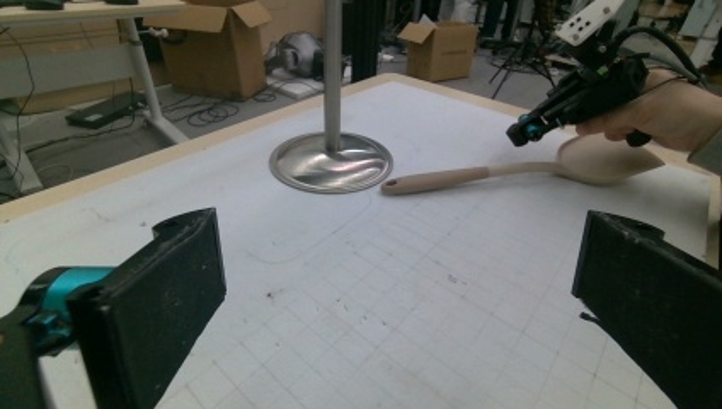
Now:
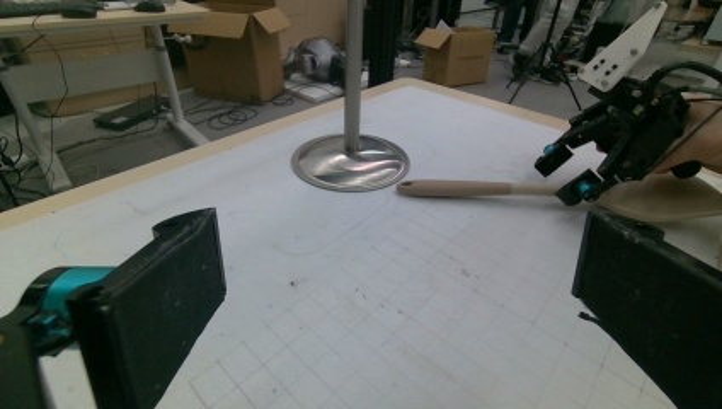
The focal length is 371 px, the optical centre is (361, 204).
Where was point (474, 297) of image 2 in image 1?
[461, 305]
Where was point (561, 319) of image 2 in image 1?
[552, 326]
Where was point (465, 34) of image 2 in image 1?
[448, 29]
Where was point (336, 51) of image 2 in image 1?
[318, 46]
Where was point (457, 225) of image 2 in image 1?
[442, 228]
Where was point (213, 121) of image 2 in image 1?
[193, 118]
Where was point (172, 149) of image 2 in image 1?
[151, 147]
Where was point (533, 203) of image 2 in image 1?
[520, 203]
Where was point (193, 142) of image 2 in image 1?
[172, 140]
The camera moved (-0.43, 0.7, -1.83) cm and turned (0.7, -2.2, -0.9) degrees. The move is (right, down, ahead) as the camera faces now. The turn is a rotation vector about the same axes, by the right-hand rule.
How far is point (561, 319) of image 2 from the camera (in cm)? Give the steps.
Match in image 1: (552, 326)
Lens distortion: small
Corrected for the turn = (552, 326) rotated by (-0.7, 2.2, 0.9) degrees = (569, 337)
Parallax in y = 337 - 319 = 18 px
Pixels from centre = 337 - 204 = 133 px
Depth = (focal length * move down - pixels from centre * move ahead) / parallax = (371 * 0.7 - 133 * (-1.83)) / 18 = (259.7 - (-243.39)) / 18 = 503.09 / 18 = 27.9 cm
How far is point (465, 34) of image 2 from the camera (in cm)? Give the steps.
Match in image 1: (448, 29)
Lens distortion: small
Corrected for the turn = (448, 29) rotated by (-0.7, 2.2, 0.9) degrees = (465, 34)
Parallax in x = 465 - 465 = 0 px, too small to triangulate
Depth: about 260.1 cm
